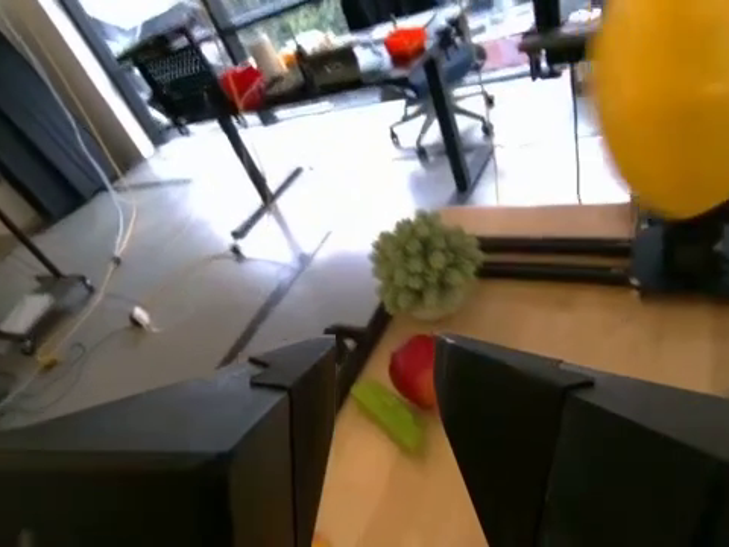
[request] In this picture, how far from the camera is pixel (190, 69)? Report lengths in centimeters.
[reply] 236.8 cm.
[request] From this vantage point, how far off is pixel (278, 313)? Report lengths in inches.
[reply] 89.8 in.
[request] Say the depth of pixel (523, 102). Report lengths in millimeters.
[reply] 3126 mm.
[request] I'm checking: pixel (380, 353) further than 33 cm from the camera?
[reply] Yep.
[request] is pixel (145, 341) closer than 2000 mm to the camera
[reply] Nope.
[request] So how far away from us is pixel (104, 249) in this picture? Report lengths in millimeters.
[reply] 3706 mm.
